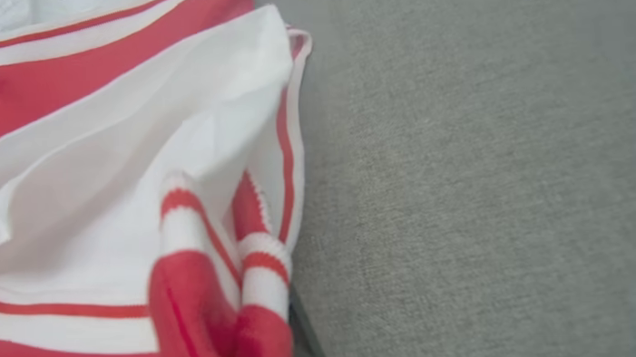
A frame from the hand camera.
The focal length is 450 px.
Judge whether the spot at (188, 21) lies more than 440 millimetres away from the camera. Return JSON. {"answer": false}
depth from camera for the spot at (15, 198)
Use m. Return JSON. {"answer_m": 0.13}
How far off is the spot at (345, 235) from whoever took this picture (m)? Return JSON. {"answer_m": 0.13}
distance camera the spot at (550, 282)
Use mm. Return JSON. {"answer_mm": 116}
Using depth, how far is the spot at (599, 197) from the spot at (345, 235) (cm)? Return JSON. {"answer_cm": 6}
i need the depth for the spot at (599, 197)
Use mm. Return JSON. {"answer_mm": 127}
